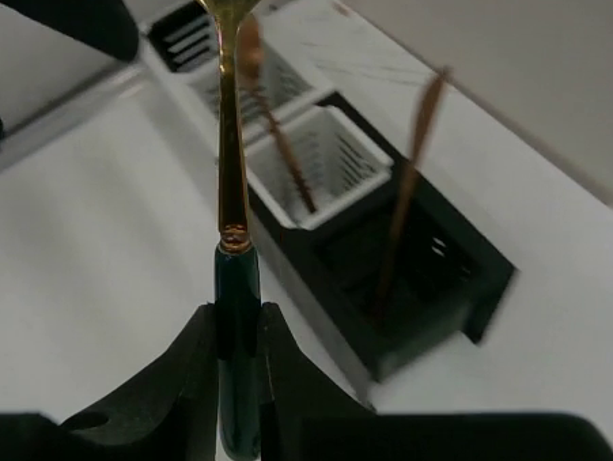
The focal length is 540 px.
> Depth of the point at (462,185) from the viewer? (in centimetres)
50.8
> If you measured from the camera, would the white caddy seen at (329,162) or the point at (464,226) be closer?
point at (464,226)
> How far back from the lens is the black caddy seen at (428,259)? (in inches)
14.8
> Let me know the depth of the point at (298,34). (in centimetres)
64.1
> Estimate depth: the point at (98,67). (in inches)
29.2
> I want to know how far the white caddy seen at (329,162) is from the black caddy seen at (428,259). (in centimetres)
12.3
